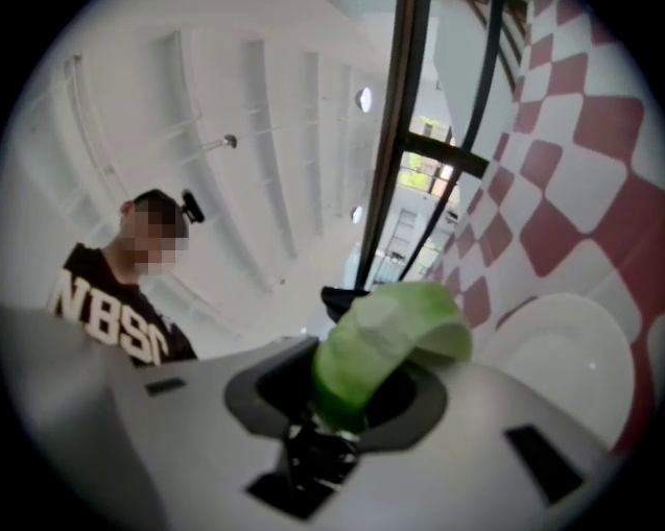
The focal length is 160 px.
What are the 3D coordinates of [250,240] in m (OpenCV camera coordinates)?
(-1.774, -0.532, 3.147)

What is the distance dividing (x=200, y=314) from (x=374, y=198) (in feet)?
12.010

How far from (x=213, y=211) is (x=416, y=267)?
233.84 inches

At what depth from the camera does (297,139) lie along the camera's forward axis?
123.32 inches

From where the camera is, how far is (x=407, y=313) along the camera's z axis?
2.76 inches

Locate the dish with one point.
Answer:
[569,358]

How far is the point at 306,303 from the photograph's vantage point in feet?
14.861

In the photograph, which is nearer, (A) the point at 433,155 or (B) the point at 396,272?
(A) the point at 433,155

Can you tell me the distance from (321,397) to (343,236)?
5513 millimetres

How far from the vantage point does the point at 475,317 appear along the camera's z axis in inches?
6.87

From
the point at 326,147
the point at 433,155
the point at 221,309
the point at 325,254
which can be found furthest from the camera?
the point at 325,254

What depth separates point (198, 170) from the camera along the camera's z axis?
178.6cm

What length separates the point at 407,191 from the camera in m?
6.029

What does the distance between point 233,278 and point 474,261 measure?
3.871 m

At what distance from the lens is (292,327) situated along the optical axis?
4.233 m

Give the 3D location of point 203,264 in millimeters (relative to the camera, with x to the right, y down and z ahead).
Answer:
(-2375, -6, 2434)

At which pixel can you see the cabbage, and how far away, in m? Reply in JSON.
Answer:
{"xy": [381, 344], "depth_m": 0.068}

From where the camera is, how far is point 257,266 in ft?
11.676

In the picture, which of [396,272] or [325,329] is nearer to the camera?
[325,329]
